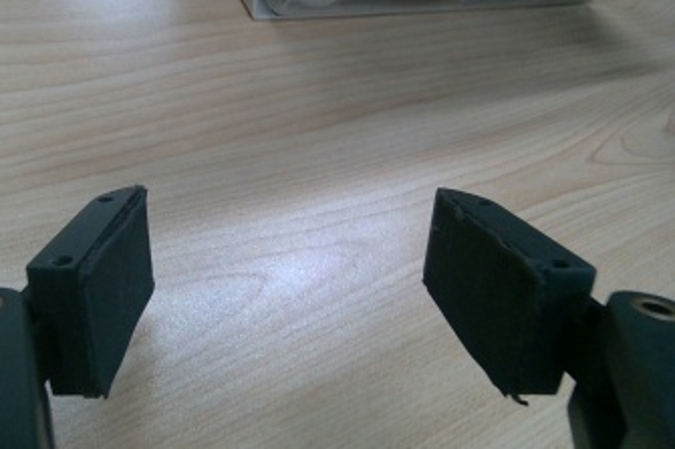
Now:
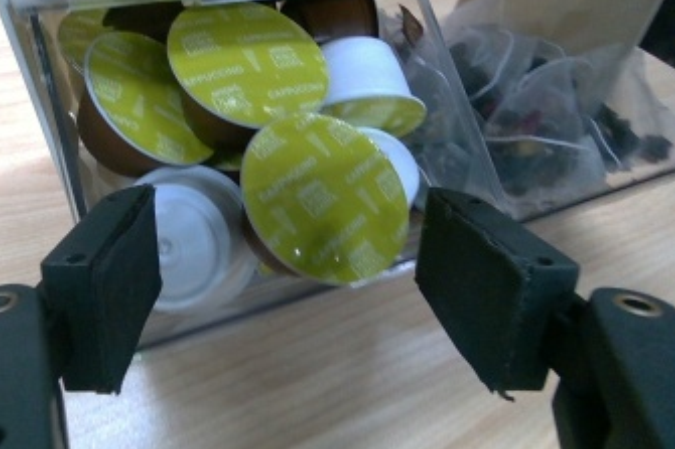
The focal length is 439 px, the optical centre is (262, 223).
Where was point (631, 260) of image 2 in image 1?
[645, 48]
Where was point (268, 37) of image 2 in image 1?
out of view
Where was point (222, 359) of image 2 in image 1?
[344, 49]
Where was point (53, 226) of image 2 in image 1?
out of view
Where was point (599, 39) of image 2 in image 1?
out of view
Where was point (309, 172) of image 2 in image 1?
out of view
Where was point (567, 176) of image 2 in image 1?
out of view
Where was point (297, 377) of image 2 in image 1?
[405, 68]
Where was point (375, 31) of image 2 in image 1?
out of view
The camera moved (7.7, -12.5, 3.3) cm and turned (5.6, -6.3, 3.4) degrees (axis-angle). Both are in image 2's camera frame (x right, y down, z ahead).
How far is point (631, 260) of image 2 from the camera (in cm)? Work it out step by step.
Same point in image 1: (645, 48)
Lens distortion: small
Without the rotation = (645, 48) rotated by (-5.6, 6.3, -3.4) degrees = (711, 55)
Disparity in y = 55 − 260 = -205 px
Pixels from centre = 55 − 223 = -168 px
Depth = (focal length × move down − pixels from centre × move ahead) ÷ disparity = (439 × (-12.5) − (-168) × 3.3) ÷ (-205) = (-5487.5 − (-554.4)) ÷ (-205) = -4933.1 ÷ (-205) = 24.1 cm
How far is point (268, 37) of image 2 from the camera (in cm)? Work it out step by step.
Same point in image 1: out of view, so can't triangulate
Depth by eye ≈ 14.3 cm
